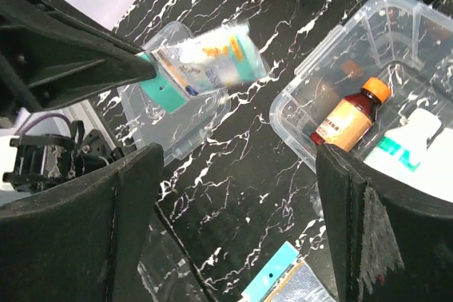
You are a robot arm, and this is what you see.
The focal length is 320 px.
Which half of a non-mirrored copy of this photo contains the part of the box at pixel (443, 68), right or left?
right
Moving the brown bottle at pixel (354, 114) the greatest distance sideways to touch a side border, which border, right or left, would it touch?
left
